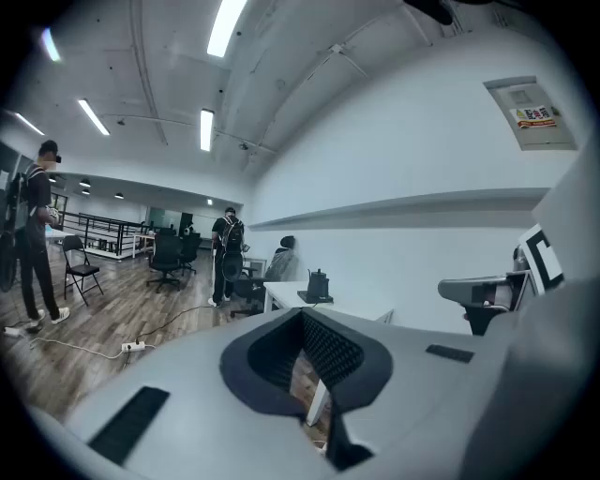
[INFO] distance from camera to pixel <245, 152>: 3.19 m
[INFO] farther target (pixel <279, 157>, pixel <357, 155>): pixel <279, 157>
[INFO] pixel <304, 180> distance from pixel <266, 149>: 1.75 m
[INFO] measured depth of pixel <266, 149>: 2.80 m
[INFO] depth order pixel <381, 130> vs pixel <297, 148> - farther: pixel <297, 148>
